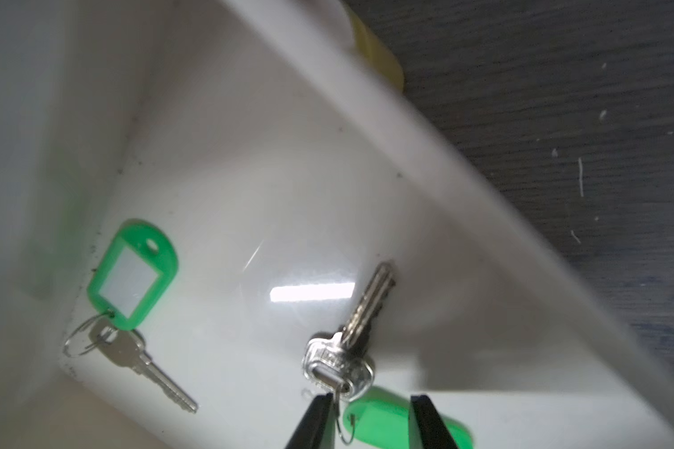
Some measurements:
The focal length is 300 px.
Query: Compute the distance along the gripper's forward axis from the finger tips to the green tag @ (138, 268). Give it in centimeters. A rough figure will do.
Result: ~3 centimeters.
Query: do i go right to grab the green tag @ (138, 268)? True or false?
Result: False.
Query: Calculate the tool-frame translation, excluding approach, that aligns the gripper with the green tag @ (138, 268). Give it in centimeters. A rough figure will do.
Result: Left 9 centimeters; up 3 centimeters.
